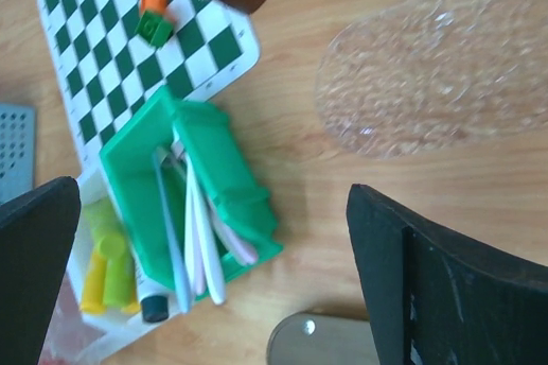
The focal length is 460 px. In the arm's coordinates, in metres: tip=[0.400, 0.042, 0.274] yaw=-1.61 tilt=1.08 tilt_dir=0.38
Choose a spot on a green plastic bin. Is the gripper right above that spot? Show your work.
Green plastic bin: at (239, 196)
Spot straight below the gripper: (429, 169)
Gap right in the image ≈ -0.144 m
Gap up in the image ≈ -0.023 m
Image right, in the arm's axes = (cos(yaw), sin(yaw)) = (cos(-1.61), sin(-1.61)) = (-0.039, -0.999)
Image up, in the arm's axes = (-sin(yaw), cos(yaw)) = (0.999, -0.039)
Move = gap right × image right + gap up × image up = -0.144 × (-0.039, -0.999) + (-0.023) × (0.999, -0.039) = (-0.017, 0.145) m
New position = tip + move = (0.400, 0.042) + (-0.017, 0.145) = (0.383, 0.187) m
Distance to move = √((-0.017)² + 0.145²) = 0.146 m
Lined up (within 0.02 m)? 0.146 ≥ 0.02, so no
